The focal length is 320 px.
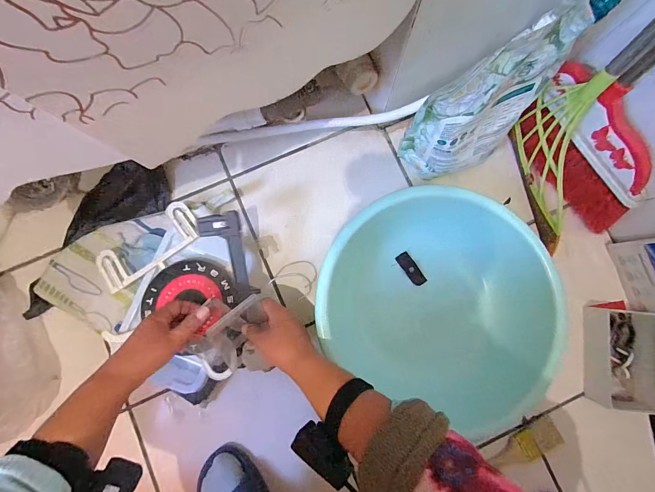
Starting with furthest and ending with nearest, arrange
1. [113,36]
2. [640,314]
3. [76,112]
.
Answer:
[640,314] > [76,112] > [113,36]

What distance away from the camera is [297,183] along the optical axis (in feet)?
1.96

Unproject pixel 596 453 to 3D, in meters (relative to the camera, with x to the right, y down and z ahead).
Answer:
(0.561, 0.429, 0.668)

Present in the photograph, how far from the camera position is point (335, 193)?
0.60 m

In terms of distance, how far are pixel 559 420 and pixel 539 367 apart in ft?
0.36

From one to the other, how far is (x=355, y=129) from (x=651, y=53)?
420 mm

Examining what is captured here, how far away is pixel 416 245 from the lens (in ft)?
1.93

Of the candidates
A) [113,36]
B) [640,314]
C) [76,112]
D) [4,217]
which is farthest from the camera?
[4,217]

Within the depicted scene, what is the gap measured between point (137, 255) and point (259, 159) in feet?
0.91

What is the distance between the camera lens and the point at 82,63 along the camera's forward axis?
170mm

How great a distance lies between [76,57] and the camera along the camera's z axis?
165 mm

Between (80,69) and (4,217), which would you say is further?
(4,217)

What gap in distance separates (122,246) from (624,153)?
2.718 feet

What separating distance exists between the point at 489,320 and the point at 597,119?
1.195 ft

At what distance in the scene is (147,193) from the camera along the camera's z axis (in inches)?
22.90

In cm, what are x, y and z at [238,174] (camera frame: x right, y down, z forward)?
(-17.1, -13.9, 61.3)

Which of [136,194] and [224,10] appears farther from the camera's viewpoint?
[136,194]

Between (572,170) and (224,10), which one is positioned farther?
(572,170)

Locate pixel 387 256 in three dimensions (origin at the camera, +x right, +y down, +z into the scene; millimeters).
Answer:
(114, 17, 601)

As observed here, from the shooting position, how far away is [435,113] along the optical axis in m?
0.41

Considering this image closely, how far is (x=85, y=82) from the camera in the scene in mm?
180

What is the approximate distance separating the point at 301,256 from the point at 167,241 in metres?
0.23

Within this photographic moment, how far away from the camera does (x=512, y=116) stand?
487mm
